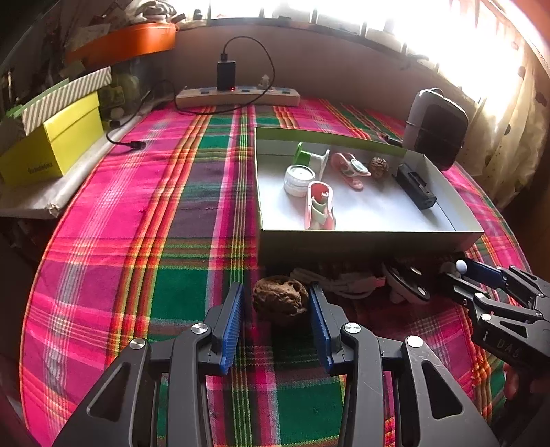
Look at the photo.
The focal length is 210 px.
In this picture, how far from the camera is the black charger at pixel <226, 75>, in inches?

~13.0 inches

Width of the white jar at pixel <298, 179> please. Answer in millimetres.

~23 millimetres

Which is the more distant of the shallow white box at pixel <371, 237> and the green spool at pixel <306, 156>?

the green spool

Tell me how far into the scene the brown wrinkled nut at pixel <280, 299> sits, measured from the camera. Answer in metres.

~0.103 metres

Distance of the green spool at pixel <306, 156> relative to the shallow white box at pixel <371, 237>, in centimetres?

~10.5 centimetres

